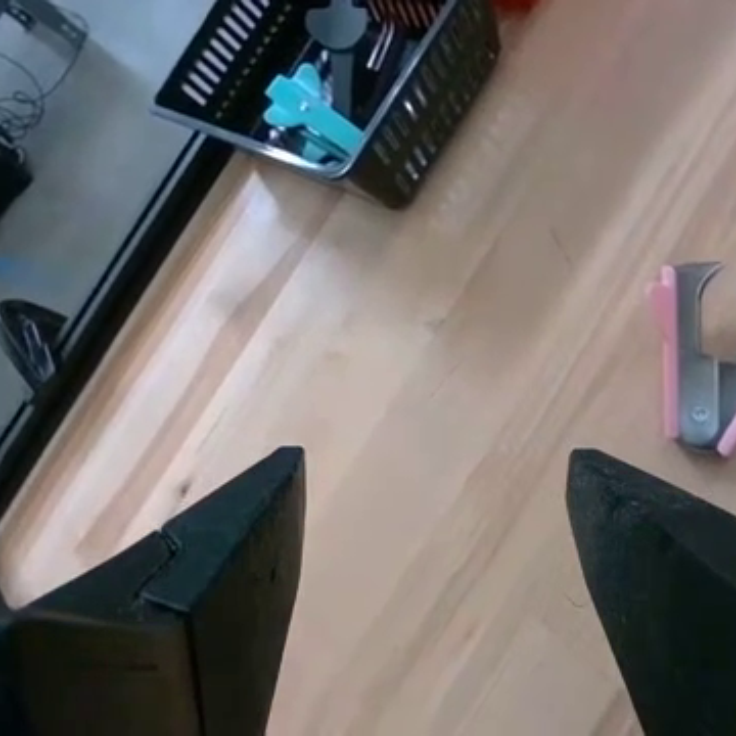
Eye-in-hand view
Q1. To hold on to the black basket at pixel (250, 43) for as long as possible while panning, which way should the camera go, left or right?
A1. left

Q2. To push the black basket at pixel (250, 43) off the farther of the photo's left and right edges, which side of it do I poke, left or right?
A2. left

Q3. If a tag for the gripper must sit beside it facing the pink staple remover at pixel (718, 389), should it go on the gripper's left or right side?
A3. right

